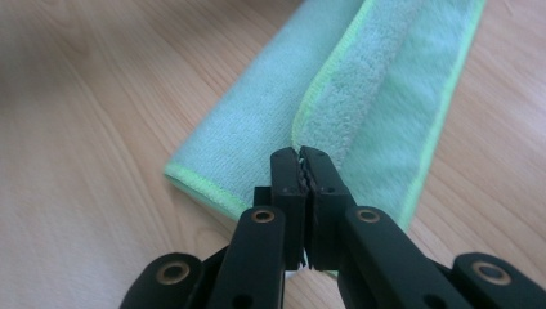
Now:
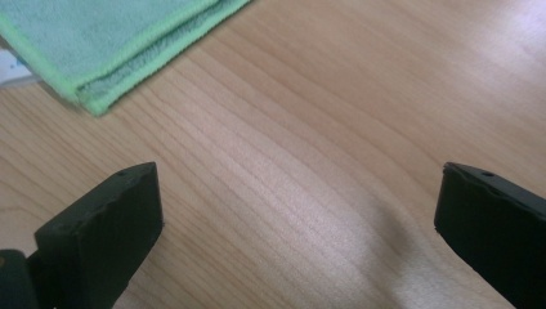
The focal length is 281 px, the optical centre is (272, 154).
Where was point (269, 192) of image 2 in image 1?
hidden
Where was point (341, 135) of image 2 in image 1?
[465, 213]
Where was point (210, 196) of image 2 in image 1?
hidden
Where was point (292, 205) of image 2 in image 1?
hidden
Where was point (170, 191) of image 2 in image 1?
hidden
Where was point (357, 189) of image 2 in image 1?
hidden
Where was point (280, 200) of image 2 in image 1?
hidden
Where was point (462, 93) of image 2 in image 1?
out of view
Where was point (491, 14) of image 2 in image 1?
out of view
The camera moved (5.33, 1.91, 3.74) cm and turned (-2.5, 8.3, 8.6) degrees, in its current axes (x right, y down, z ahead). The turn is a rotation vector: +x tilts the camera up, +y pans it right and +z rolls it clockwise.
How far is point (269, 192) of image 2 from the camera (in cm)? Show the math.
In image 1: hidden, so can't triangulate
Depth: about 11.5 cm
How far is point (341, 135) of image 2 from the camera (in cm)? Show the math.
In image 1: (465, 213)
Lens distortion: small
Corrected for the turn = (465, 213) rotated by (2.5, -8.3, -8.6) degrees = (414, 172)
Parallax in x = 414 - 341 = 73 px
Pixels from centre = 414 - 272 = 142 px
Depth = (focal length * move right - pixels from centre * move ahead) / parallax = (281 * 5.33 - 142 * 3.74) / 73 = (1497.73 - 531.08) / 73 = 966.65 / 73 = 13.2 cm
